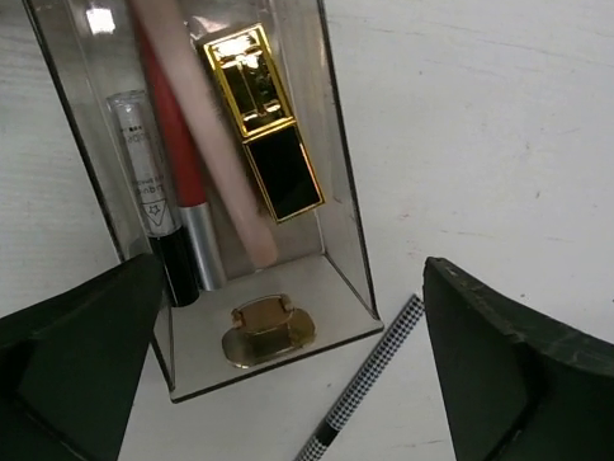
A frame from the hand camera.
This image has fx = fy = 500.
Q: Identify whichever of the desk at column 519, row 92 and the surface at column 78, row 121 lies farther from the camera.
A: the desk at column 519, row 92
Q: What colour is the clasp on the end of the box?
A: Gold
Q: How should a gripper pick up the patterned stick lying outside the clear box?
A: Close the jaws gently across its narrow width, near the middle, so it doesn't roll or slip.
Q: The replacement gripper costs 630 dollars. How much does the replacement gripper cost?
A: 630 dollars
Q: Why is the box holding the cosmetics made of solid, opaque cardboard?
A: It isn't cardboard; the box has clear, see-through sides.
